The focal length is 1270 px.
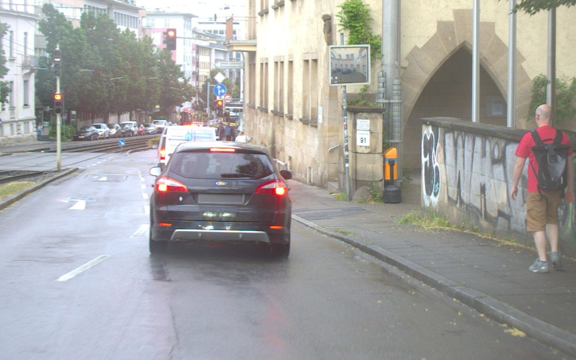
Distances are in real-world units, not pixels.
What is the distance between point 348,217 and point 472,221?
6.36 metres

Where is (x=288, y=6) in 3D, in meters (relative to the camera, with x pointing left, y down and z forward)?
(-0.01, -6.23, 46.16)

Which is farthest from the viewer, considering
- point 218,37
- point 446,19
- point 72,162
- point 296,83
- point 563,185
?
point 218,37

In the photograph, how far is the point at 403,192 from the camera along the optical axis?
28.9 metres

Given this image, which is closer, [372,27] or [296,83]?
[372,27]

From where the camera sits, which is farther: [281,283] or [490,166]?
[490,166]

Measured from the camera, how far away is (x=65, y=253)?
17.5m

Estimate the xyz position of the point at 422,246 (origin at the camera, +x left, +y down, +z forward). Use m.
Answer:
(-1.95, 0.95, 18.45)

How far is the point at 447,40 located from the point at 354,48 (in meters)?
3.02

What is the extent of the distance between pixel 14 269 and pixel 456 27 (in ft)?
59.7

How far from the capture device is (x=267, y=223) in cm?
1520

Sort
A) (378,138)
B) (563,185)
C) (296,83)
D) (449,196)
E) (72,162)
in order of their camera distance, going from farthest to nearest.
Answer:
(72,162) → (296,83) → (378,138) → (449,196) → (563,185)

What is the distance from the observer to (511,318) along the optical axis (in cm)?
1133

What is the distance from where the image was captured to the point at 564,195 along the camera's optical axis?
44.3 ft

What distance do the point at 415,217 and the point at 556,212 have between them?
1256 cm

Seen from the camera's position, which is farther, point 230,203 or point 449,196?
point 449,196

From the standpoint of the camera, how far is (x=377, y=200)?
94.8 ft

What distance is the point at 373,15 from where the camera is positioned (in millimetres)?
30484

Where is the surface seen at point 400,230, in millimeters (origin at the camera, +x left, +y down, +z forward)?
(-2014, 897, 22835)

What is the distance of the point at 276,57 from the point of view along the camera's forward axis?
50.0m

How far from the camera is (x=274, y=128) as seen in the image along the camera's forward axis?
50591 millimetres

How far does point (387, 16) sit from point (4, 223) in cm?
1208

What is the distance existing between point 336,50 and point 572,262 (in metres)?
21.2
